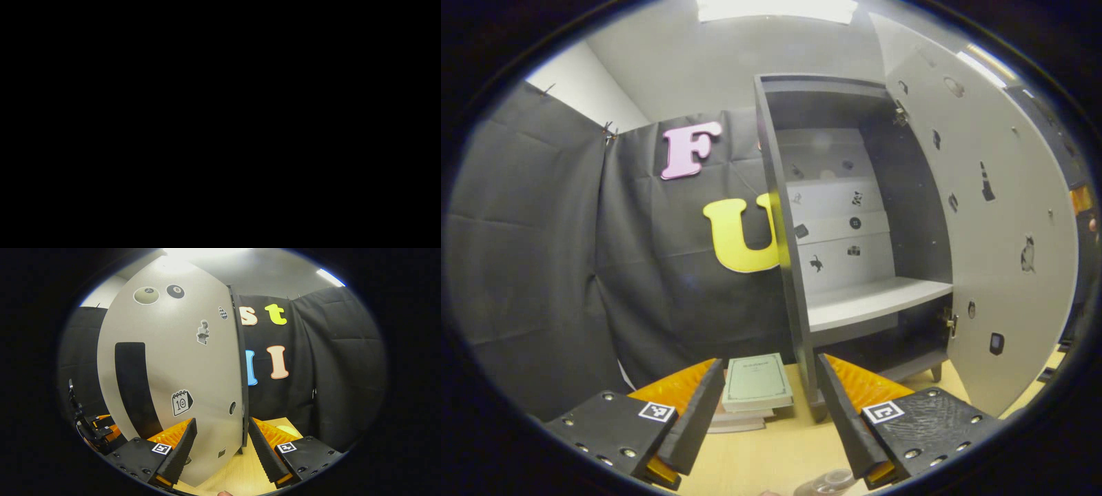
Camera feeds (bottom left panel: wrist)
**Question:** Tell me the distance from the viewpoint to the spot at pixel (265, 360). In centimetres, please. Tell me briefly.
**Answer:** Its depth is about 82.1 cm.

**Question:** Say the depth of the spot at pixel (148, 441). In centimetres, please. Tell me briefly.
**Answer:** Around 6.1 cm.

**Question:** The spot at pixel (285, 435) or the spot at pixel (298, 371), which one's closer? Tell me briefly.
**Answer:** The spot at pixel (285, 435), it seems.

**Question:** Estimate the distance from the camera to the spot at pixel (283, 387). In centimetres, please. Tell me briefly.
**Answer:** Roughly 81.5 cm from the viewpoint.

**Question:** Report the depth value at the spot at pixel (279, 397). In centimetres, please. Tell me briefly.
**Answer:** Somewhere near 82.5 cm.

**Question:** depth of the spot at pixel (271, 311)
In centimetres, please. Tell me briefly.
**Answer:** The camera is 79.7 cm from the spot at pixel (271, 311).

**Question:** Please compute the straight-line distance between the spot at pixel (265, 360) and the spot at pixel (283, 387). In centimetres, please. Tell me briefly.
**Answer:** Best guess: 30.3 cm.

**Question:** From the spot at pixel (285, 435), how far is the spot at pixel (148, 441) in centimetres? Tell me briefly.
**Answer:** 12.6 cm or so.

